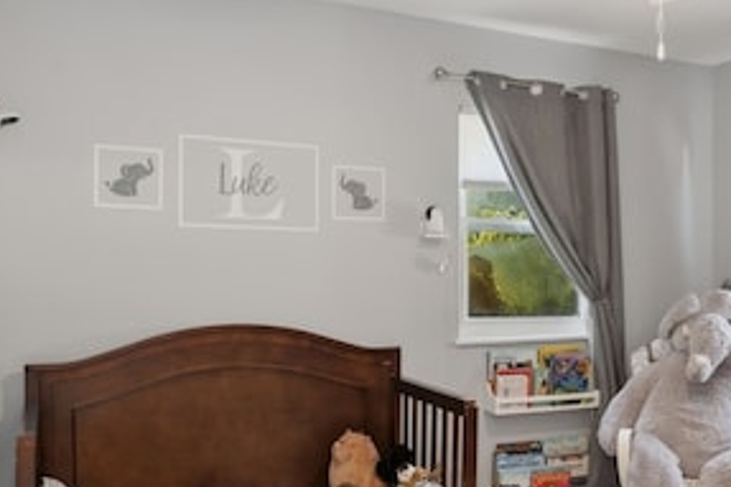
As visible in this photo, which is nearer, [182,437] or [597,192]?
[182,437]

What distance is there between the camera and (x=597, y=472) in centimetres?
405

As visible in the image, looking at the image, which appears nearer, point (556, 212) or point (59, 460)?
point (59, 460)

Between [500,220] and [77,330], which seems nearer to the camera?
[77,330]

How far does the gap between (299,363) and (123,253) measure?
0.77m

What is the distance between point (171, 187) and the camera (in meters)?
3.52

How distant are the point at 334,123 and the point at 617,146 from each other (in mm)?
1437

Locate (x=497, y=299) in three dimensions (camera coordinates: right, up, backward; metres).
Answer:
(0.63, -0.27, -4.05)

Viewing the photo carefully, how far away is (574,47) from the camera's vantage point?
4166 millimetres

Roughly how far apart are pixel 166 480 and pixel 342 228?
1.19 meters

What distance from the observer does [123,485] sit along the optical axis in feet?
10.9

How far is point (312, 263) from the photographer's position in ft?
12.0

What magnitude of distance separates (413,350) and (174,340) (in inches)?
39.5

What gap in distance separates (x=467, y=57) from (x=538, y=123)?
44 centimetres

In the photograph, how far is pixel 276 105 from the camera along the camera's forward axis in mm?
3651

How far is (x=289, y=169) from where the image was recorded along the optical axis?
12.0 ft

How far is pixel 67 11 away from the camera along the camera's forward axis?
3424 millimetres

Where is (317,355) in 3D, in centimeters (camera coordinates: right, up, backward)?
(-18, -46, -360)

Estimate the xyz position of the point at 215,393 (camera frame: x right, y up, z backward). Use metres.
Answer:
(-0.55, -0.58, -3.46)

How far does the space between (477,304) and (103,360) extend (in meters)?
1.60

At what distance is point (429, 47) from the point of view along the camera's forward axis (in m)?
3.89
